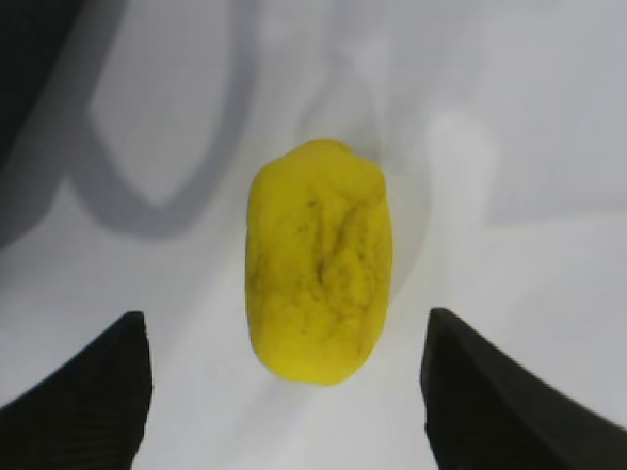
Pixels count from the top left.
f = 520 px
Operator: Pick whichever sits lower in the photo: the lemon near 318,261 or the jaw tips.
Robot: In the photo, the jaw tips appear lower than the lemon near 318,261.
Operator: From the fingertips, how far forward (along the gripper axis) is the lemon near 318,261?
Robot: 2cm or so.
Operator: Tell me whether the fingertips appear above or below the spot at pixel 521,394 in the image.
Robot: In the image, the fingertips are above the spot at pixel 521,394.
